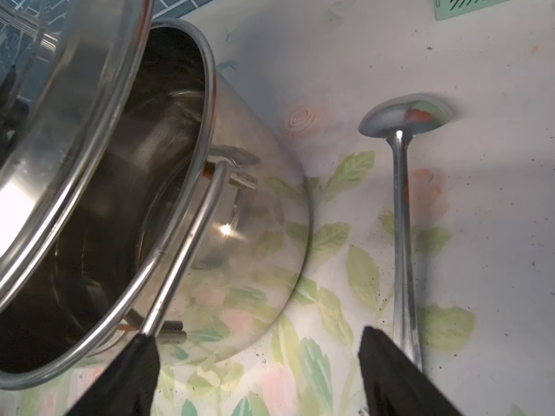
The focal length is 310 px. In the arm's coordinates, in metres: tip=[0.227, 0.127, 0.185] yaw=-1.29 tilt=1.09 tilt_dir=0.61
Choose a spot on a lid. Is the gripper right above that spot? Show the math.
Lid: at (8, 167)
Spot straight below the gripper: (379, 356)
Error right in the image ≈ -0.112 m
Error up in the image ≈ 0.070 m
Image right, in the arm's axes = (cos(yaw), sin(yaw)) = (cos(-1.29), sin(-1.29)) = (0.277, -0.961)
Image up, in the arm's axes = (-sin(yaw), cos(yaw)) = (0.961, 0.277)
Move = error right × image right + error up × image up = -0.112 × (0.277, -0.961) + 0.070 × (0.961, 0.277) = (0.036, 0.127) m
New position = tip + move = (0.227, 0.127) + (0.036, 0.127) = (0.263, 0.254) m
Length of the move = √(0.036² + 0.127²) = 0.132 m
Lined up (within 0.02 m)? 0.132 ≥ 0.02, so no
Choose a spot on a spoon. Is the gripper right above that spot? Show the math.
Spoon: at (404, 117)
Spot straight below the gripper: (379, 356)
Error right in the image ≈ 0.059 m
Error up in the image ≈ 0.173 m
Image right, in the arm's axes = (cos(yaw), sin(yaw)) = (cos(-1.29), sin(-1.29)) = (0.277, -0.961)
Image up, in the arm's axes = (-sin(yaw), cos(yaw)) = (0.961, 0.277)
Move = error right × image right + error up × image up = 0.059 × (0.277, -0.961) + 0.173 × (0.961, 0.277) = (0.183, -0.009) m
New position = tip + move = (0.227, 0.127) + (0.183, -0.009) = (0.410, 0.118) m
Length of the move = √(0.183² + (-0.009)²) = 0.183 m
Lined up (within 0.02 m)? 0.183 ≥ 0.02, so no
